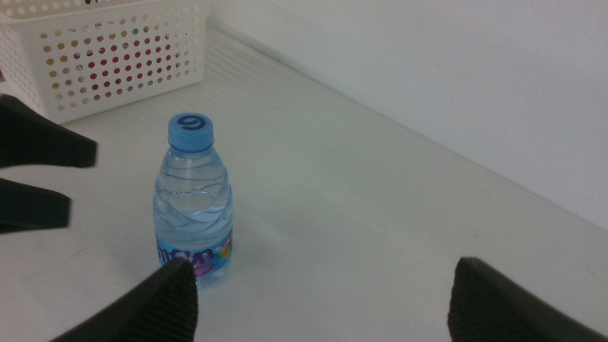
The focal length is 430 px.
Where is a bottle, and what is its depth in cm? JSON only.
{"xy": [193, 195], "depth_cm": 31.7}
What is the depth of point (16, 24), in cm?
45.0
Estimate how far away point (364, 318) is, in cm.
40.0
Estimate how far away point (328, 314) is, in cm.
39.9
